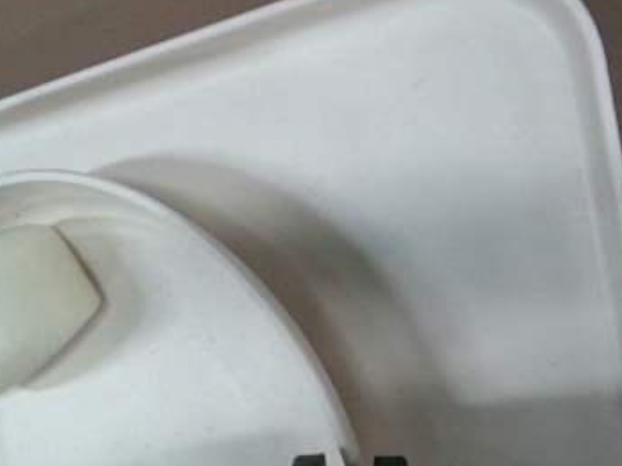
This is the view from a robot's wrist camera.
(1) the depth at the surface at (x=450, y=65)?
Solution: approximately 17 cm
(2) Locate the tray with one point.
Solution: (x=497, y=169)
